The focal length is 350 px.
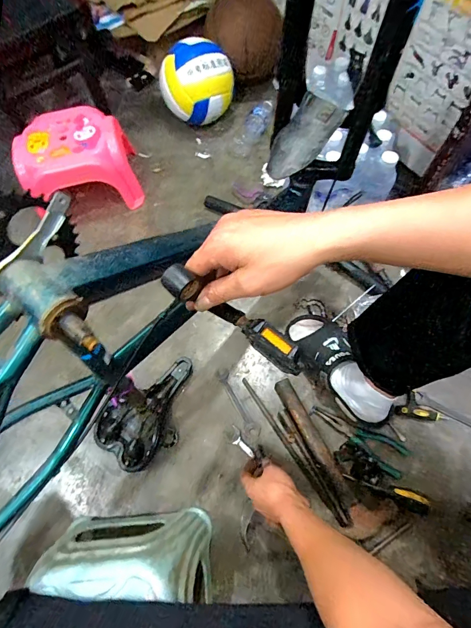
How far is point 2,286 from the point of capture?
0.990 ft

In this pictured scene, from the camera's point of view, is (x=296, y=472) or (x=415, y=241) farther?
(x=296, y=472)

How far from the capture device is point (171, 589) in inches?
18.44

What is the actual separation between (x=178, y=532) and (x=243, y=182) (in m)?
0.85

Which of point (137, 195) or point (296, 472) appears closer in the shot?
point (296, 472)

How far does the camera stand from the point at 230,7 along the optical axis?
3.137ft

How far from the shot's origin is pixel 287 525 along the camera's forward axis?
1.520ft

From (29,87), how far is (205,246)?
110.0 centimetres

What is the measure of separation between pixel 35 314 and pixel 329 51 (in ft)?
3.39

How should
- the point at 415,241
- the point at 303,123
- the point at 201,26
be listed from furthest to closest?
the point at 201,26, the point at 303,123, the point at 415,241

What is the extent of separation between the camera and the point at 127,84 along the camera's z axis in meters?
1.12

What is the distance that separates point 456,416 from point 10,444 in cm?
93.3

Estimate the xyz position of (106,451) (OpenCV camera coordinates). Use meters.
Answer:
(-0.271, 0.288, 0.733)

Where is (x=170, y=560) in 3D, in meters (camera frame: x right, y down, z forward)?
(-0.093, 0.354, 0.506)

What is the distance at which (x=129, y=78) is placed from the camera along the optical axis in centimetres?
112.4

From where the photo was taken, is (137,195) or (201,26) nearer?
(137,195)

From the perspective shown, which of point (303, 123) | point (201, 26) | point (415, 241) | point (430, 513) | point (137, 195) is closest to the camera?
point (415, 241)

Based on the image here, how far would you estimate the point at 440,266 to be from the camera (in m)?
0.28

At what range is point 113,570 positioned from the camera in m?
0.48

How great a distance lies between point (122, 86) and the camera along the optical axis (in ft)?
3.65

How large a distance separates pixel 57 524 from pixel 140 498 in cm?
17.6

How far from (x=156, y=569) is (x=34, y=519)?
363 mm

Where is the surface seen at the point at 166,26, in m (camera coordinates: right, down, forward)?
(-0.207, -0.855, 1.029)
